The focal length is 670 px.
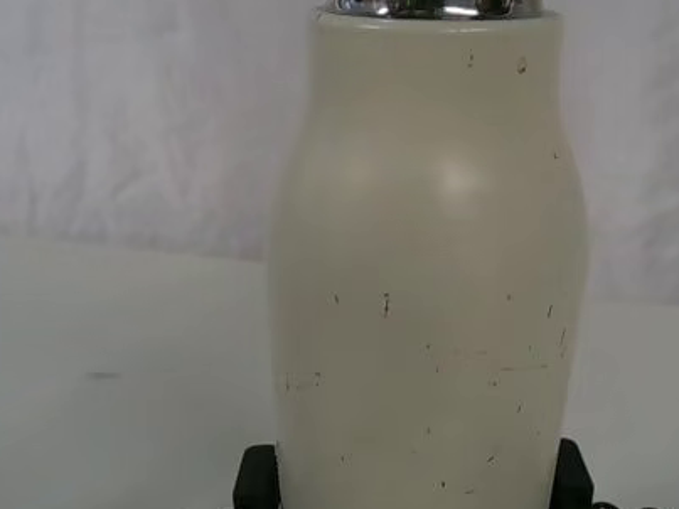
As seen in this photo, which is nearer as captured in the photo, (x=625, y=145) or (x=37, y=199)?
(x=625, y=145)

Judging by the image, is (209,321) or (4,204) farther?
(4,204)

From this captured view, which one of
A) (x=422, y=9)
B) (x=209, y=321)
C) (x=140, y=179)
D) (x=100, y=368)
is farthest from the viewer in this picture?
(x=140, y=179)

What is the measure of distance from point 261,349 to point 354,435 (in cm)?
28.2

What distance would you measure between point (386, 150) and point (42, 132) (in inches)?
22.36

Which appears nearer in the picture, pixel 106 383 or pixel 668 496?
pixel 668 496

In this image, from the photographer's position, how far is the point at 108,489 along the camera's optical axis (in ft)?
0.98

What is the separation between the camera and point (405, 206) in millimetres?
108

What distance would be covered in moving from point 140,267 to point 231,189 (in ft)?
0.34

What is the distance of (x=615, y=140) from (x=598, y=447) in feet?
0.82

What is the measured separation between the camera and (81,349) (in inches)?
16.10

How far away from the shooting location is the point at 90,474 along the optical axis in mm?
309

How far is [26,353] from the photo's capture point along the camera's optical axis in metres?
0.41

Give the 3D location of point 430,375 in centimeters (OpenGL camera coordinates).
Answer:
(1.6, -2.2, -11.8)

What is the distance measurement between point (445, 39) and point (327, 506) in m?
0.10

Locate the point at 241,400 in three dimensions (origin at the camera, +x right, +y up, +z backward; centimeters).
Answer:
(-5.1, -7.8, -35.8)

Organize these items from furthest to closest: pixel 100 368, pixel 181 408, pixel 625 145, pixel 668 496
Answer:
pixel 625 145 > pixel 100 368 > pixel 181 408 > pixel 668 496

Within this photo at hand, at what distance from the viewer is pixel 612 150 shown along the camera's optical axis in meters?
0.48

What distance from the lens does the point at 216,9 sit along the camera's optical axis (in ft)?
1.69

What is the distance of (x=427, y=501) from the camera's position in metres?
0.13

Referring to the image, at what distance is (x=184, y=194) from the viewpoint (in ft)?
1.93

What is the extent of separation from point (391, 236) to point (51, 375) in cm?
33.1

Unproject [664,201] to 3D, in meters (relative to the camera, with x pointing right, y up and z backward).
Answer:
(0.245, 0.040, -0.483)
